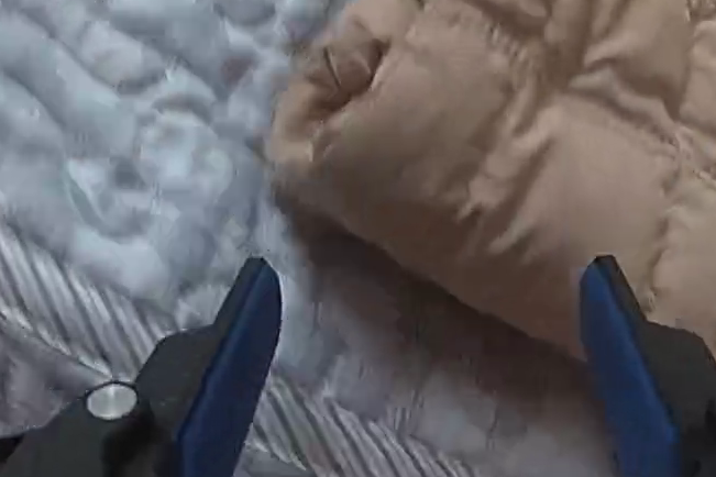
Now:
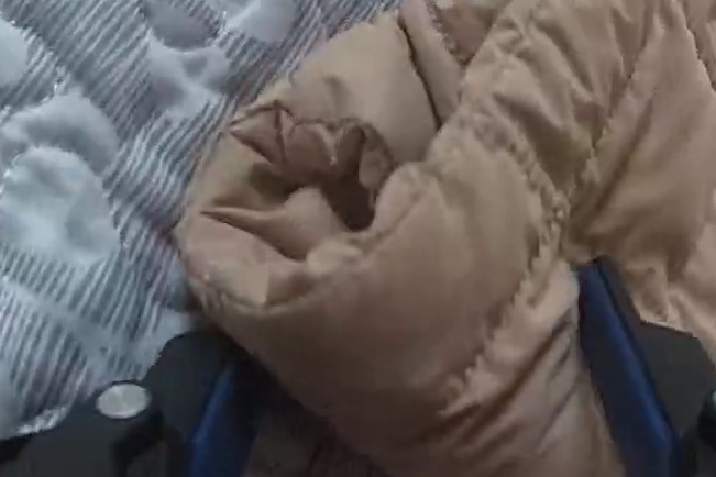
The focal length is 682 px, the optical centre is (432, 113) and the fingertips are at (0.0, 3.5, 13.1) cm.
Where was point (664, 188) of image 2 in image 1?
[634, 44]
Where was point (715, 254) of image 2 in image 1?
[708, 95]
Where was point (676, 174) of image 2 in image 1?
[644, 32]
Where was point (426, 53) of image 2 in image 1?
out of view
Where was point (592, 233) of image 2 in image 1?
[578, 86]
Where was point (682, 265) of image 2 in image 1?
[678, 106]
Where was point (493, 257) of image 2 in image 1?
[466, 97]
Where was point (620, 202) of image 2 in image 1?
[593, 58]
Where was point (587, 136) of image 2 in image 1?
[539, 8]
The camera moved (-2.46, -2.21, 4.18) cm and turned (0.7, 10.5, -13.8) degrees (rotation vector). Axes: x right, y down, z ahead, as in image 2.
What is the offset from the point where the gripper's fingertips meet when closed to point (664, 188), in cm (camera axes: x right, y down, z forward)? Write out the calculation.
Match in image 1: (634, 44)
Lens distortion: small
Without the rotation = (634, 44) rotated by (-0.7, -10.5, 13.8) degrees = (514, 88)
Shift in x = 514 - 664 = -150 px
Pixels from centre = 514 - 432 = 82 px
Depth = (focal length * move right - pixels from centre * move ahead) / shift = (682 * (-2.46) - 82 * 4.18) / (-150) = (-1677.72 - 342.76) / (-150) = -2020.48 / (-150) = 13.5 cm
Right of the camera ≈ 4.8 cm
Down from the camera ≈ 1.6 cm
Offset = (right, down, depth) - fingertips = (4.8, 1.6, 13.5) - (0.0, 3.5, 13.1) = (4.8, -1.9, 0.4) cm
Between the fingers? maybe
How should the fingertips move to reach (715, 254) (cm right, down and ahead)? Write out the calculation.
Match in image 1: (708, 95)
Lens distortion: large, but it has little effect on this depth
Without the rotation = (708, 95) rotated by (-0.7, -10.5, 13.8) degrees = (568, 152)
Shift in x = 568 - 715 = -147 px
Pixels from centre = 568 - 432 = 136 px
Depth = (focal length * move right - pixels from centre * move ahead) / shift = (682 * (-2.46) - 136 * 4.18) / (-147) = (-1677.72 - 568.48) / (-147) = -2246.2 / (-147) = 15.3 cm
Right of the camera ≈ 6.9 cm
Down from the camera ≈ 3.4 cm
Offset = (right, down, depth) - fingertips = (6.9, 3.4, 15.3) - (0.0, 3.5, 13.1) = (6.9, -0.1, 2.2) cm
Between the fingers? no
